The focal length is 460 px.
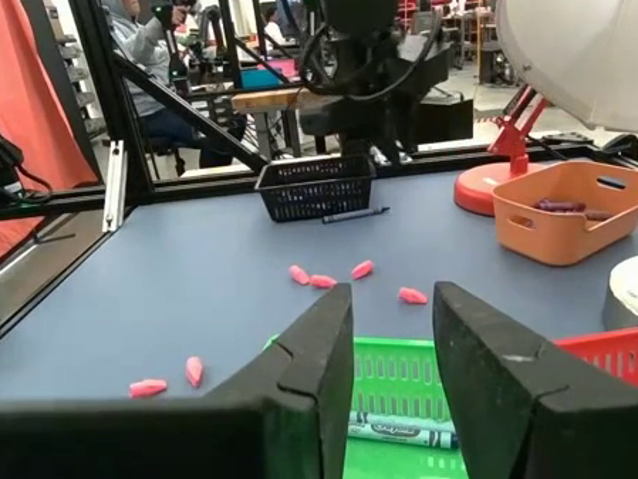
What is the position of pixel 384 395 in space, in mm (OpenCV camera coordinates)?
(40, 96, 282)

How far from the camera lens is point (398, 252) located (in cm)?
50.0

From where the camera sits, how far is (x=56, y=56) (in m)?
3.520

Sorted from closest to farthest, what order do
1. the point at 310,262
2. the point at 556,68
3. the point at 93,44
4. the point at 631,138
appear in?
the point at 556,68 → the point at 310,262 → the point at 631,138 → the point at 93,44

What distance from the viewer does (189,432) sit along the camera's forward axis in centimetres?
3.5

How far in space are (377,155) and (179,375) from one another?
48.6 centimetres

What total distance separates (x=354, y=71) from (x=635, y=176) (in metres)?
0.314

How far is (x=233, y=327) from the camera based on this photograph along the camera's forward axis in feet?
1.348

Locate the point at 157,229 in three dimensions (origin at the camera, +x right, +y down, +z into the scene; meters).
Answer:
(-0.226, -0.014, 0.661)

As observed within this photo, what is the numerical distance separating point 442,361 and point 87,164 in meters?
4.327

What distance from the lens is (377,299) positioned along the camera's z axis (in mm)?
420

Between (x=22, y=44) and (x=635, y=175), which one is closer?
(x=635, y=175)

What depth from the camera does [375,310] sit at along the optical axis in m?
0.404

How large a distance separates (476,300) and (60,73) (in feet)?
13.760

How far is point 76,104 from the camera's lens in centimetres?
362.9

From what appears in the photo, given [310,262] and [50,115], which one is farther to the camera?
[50,115]

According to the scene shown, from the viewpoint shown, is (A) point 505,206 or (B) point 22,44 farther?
(B) point 22,44

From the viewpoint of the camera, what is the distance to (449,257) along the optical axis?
0.471m

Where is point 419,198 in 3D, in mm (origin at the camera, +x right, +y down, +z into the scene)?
(142, -58, 638)

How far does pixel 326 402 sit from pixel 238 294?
406mm

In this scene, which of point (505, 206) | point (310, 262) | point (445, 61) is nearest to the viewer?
point (445, 61)

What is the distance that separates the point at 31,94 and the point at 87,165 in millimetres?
700

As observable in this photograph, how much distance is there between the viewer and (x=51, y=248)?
317.9cm
